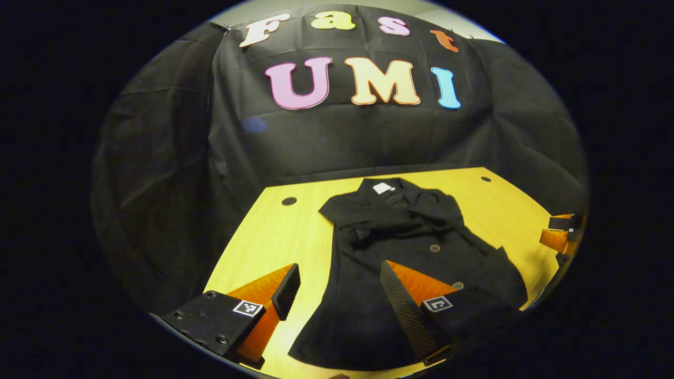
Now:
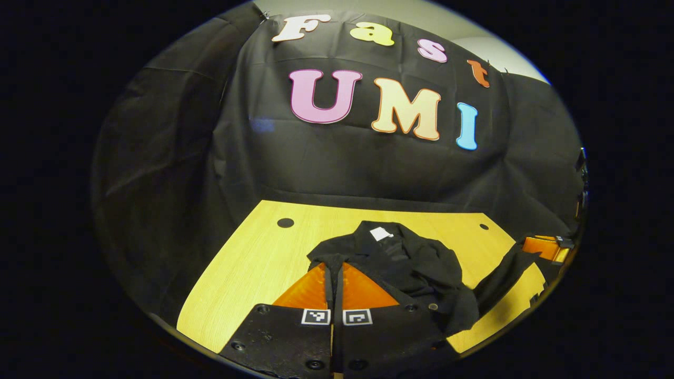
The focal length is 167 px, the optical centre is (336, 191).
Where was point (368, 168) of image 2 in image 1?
[359, 140]
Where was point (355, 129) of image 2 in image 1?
[338, 107]
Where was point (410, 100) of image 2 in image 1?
[384, 72]
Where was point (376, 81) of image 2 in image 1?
[346, 61]
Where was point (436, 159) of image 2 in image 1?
[423, 121]
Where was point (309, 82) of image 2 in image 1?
[285, 75]
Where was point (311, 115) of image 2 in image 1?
[295, 102]
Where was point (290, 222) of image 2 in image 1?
[294, 199]
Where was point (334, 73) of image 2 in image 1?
[305, 63]
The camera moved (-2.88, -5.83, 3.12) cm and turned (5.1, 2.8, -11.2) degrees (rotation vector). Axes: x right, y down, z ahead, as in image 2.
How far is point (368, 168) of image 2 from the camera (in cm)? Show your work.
Same point in image 1: (359, 140)
Lens distortion: too large to triangulate
Estimated depth ≈ 70.6 cm
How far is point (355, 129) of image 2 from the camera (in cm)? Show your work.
Same point in image 1: (338, 107)
Lens distortion: too large to triangulate
Estimated depth ≈ 64.4 cm
